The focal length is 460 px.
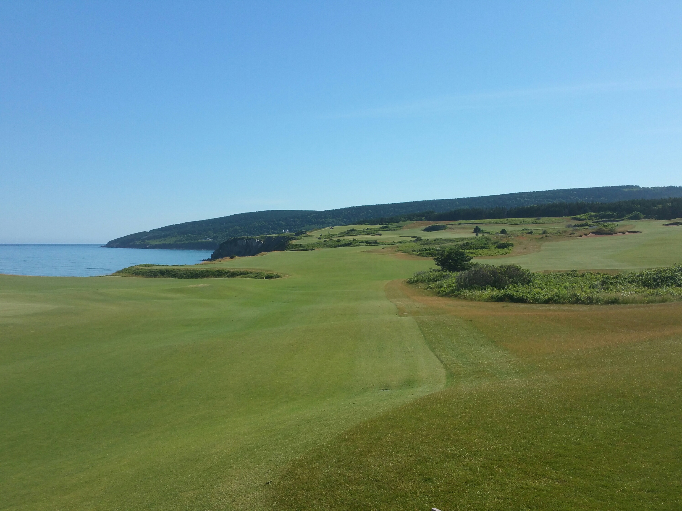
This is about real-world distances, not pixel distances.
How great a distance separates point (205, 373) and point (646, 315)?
19.8 meters

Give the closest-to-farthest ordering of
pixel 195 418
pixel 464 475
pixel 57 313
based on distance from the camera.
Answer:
pixel 464 475 < pixel 195 418 < pixel 57 313

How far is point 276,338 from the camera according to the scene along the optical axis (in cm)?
2122

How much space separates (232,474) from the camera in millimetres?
8672

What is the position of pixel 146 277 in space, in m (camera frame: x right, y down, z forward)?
(-23.45, 2.64, 55.12)

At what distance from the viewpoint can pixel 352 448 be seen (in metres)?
8.96

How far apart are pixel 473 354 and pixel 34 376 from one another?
1619cm

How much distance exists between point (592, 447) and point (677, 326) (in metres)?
13.8

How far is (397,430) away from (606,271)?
37450 millimetres

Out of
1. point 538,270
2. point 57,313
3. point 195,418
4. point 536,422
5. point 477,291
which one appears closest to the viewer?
point 536,422

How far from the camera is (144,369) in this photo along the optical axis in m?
17.2

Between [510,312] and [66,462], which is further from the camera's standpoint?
[510,312]

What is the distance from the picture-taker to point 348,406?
1252 centimetres

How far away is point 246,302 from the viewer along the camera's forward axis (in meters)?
33.3

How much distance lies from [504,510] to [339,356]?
11.9 meters

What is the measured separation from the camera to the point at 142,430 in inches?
498

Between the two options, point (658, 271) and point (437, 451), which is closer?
point (437, 451)

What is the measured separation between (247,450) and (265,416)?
291cm

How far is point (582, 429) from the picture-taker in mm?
8945

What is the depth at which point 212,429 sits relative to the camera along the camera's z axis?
40.1 ft

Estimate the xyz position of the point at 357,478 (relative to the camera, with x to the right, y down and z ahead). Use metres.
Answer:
(0.29, 3.83, 7.84)

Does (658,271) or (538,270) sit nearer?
(658,271)

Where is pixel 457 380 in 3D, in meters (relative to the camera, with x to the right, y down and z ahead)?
(3.70, 3.98, 14.55)
